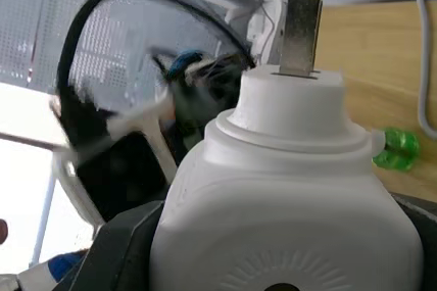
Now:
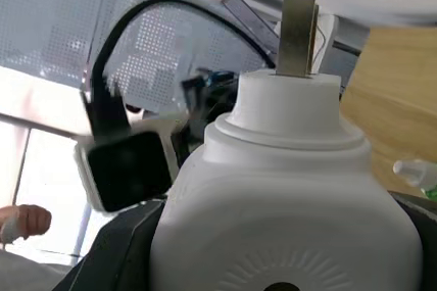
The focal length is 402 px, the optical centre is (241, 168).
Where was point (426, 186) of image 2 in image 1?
[374, 153]
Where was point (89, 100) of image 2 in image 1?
moved
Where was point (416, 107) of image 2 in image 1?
[361, 81]
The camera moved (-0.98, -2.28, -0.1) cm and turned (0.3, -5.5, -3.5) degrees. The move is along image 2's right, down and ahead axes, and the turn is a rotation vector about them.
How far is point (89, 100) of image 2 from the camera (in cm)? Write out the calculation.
Match in image 1: it moved, so can't triangulate
Estimated depth: about 20.5 cm
